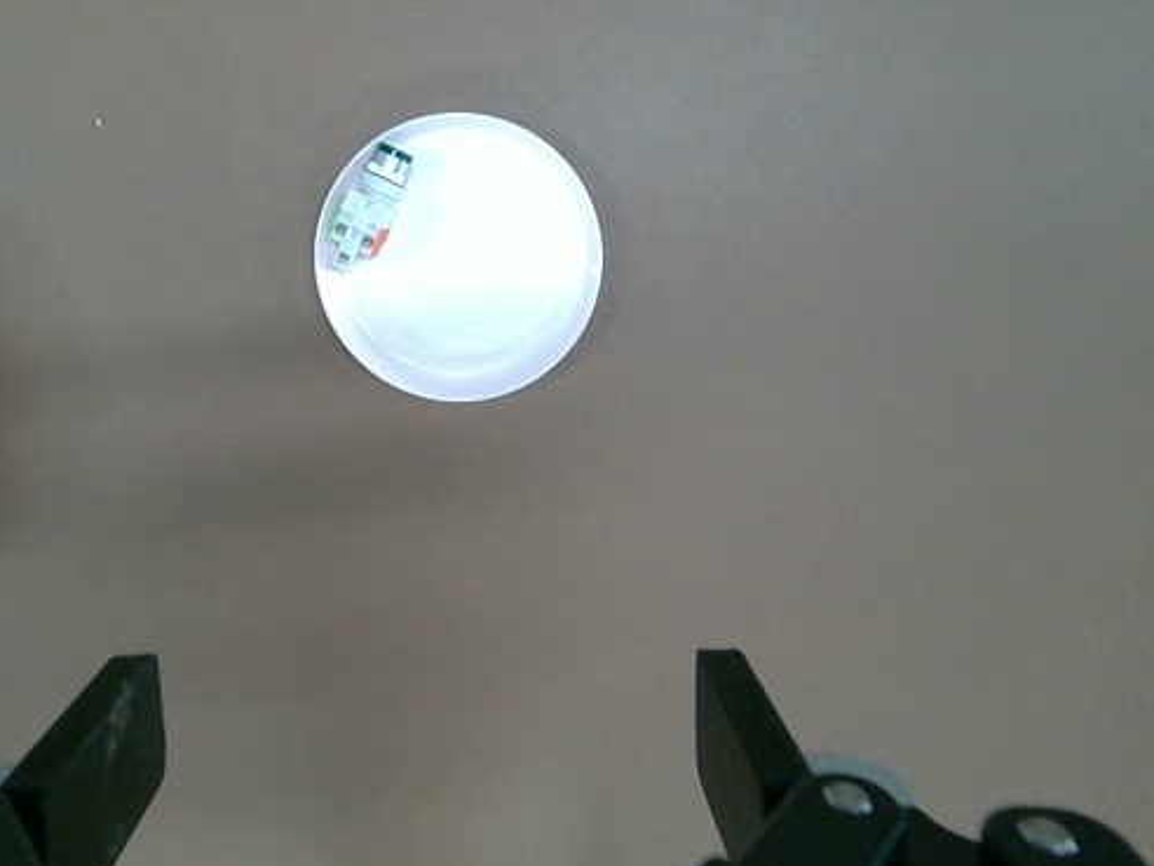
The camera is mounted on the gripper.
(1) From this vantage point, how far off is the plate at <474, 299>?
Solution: The plate at <474, 299> sits about 597mm away.
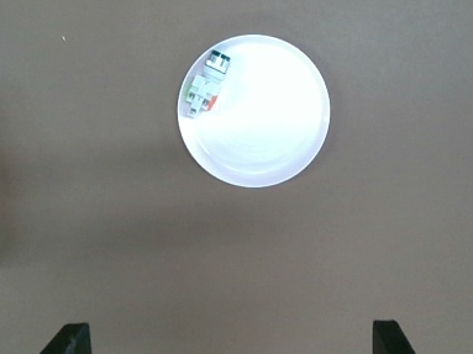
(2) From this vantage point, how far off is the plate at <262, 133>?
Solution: The plate at <262, 133> sits about 595mm away.
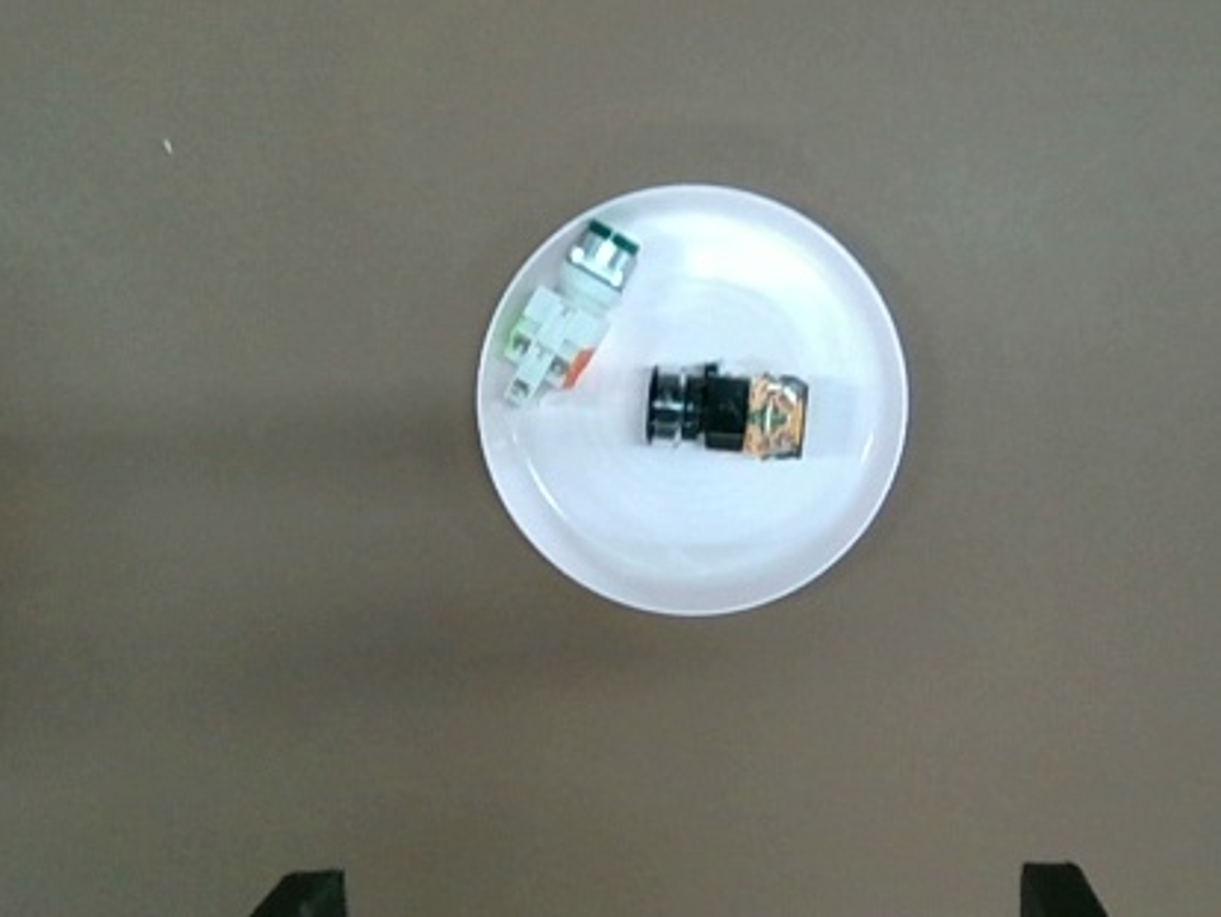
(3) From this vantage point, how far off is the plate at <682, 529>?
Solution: The plate at <682, 529> sits about 509mm away.
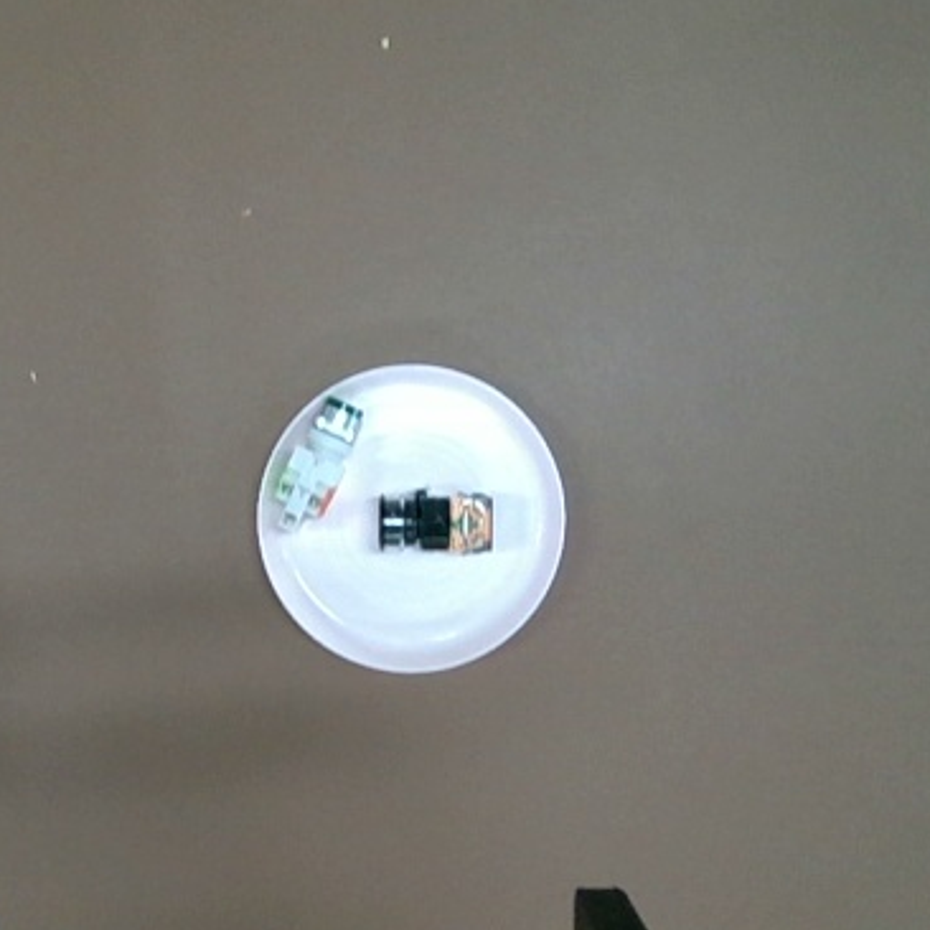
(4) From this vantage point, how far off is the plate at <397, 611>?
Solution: The plate at <397, 611> sits about 610mm away.
